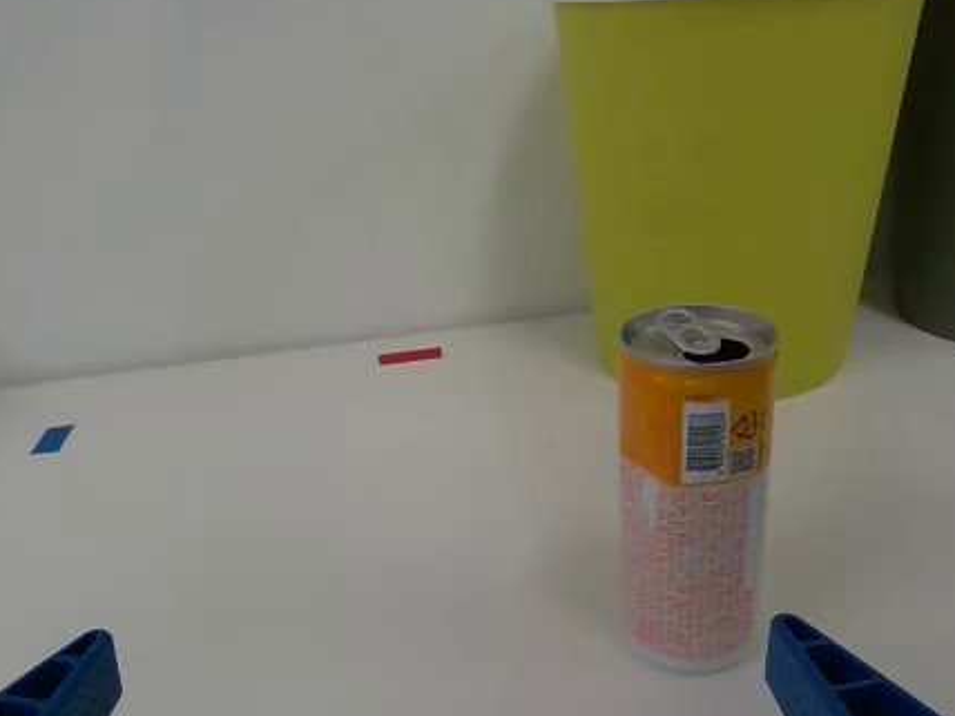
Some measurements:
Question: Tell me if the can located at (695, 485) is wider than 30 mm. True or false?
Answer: True

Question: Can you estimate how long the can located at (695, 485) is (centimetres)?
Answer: 13.6 cm

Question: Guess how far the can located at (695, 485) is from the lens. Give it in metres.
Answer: 0.295 m

